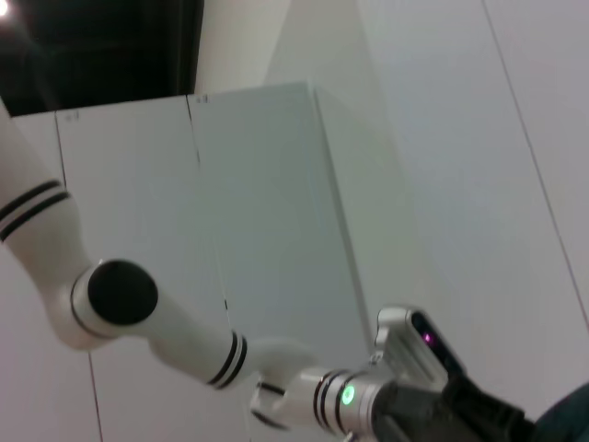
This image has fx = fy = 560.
Query: Depth check: which is nearer the camera, the spot at (489, 134) or the spot at (156, 304)?
Result: The spot at (156, 304).
Query: Tell me if the spot at (501, 420) is beyond 0.2m from the camera.
Result: Yes.
Query: How much greater is the camera distance to the spot at (474, 350) than to the spot at (567, 184)?
Result: 0.283m.
Query: If I'm looking through this camera, how far away is the spot at (28, 44)?
Result: 4.259m.
Query: Quick check: how far is the spot at (474, 350) from the spot at (489, 134)?
Result: 0.406m.
